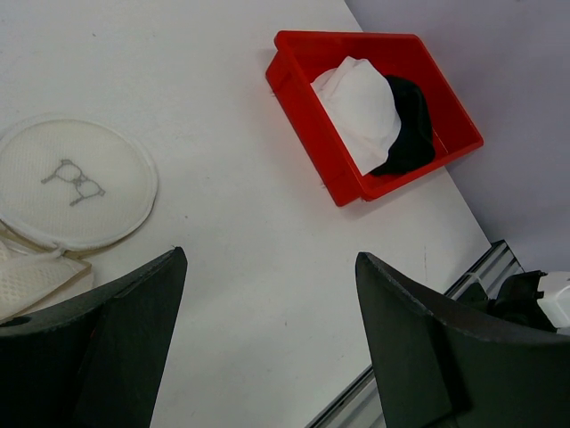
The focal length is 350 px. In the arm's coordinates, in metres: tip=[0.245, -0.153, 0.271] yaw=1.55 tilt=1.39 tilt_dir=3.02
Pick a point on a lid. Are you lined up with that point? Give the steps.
Lid: at (76, 183)
Going straight down, the gripper lands at: (149, 336)
Error right in the image ≈ -0.105 m
Error up in the image ≈ 0.146 m
Image right, in the arm's axes = (cos(yaw), sin(yaw)) = (cos(1.55), sin(1.55)) = (0.021, 1.000)
Image up, in the arm's axes = (-sin(yaw), cos(yaw)) = (-1.000, 0.021)
Move = error right * image right + error up * image up = -0.105 * (0.021, 1.000) + 0.146 * (-1.000, 0.021) = (-0.148, -0.102) m
Target = tip + move = (0.245, -0.153) + (-0.148, -0.102) = (0.097, -0.255) m
Distance to move = sqrt((-0.148)^2 + (-0.102)^2) = 0.180 m
Lined up (within 0.02 m)? 0.180 >= 0.02, so no
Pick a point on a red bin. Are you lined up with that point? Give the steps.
Red bin: at (307, 134)
Going straight down, the gripper lands at: (149, 336)
Error right in the image ≈ 0.174 m
Error up in the image ≈ 0.315 m
Image right, in the arm's axes = (cos(yaw), sin(yaw)) = (cos(1.55), sin(1.55)) = (0.021, 1.000)
Image up, in the arm's axes = (-sin(yaw), cos(yaw)) = (-1.000, 0.021)
Move = error right * image right + error up * image up = 0.174 * (0.021, 1.000) + 0.315 * (-1.000, 0.021) = (-0.311, 0.181) m
Target = tip + move = (0.245, -0.153) + (-0.311, 0.181) = (-0.066, 0.028) m
Distance to move = sqrt((-0.311)^2 + 0.181^2) = 0.360 m
Lined up (within 0.02 m)? 0.360 >= 0.02, so no
